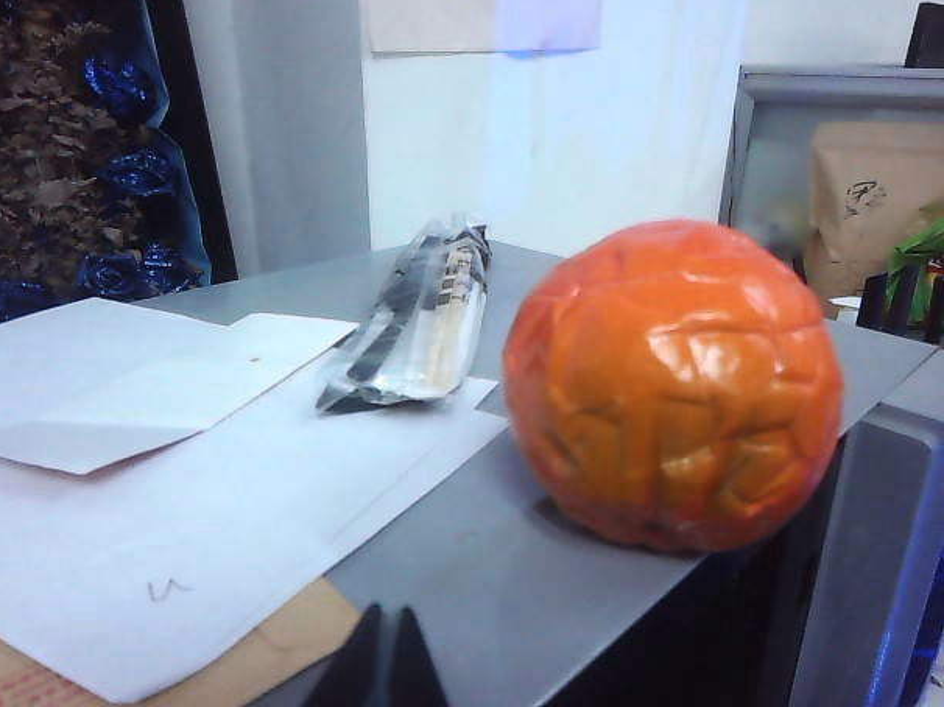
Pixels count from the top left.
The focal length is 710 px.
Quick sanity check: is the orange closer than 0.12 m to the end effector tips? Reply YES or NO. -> YES
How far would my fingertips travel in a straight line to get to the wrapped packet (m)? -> The straight-line distance between the gripper tips and the wrapped packet is 0.207 m.
